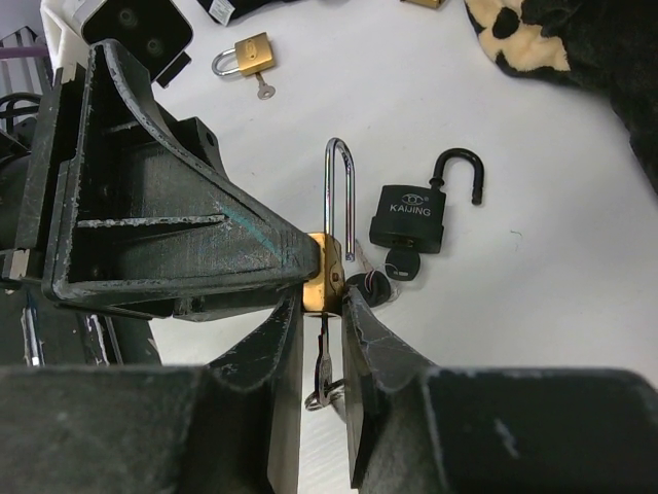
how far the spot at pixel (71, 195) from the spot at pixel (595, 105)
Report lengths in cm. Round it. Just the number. 39
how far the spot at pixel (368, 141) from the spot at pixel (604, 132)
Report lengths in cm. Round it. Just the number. 20
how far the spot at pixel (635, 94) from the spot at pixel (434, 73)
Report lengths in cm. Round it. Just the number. 17
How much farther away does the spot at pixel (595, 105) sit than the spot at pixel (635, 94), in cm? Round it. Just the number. 7
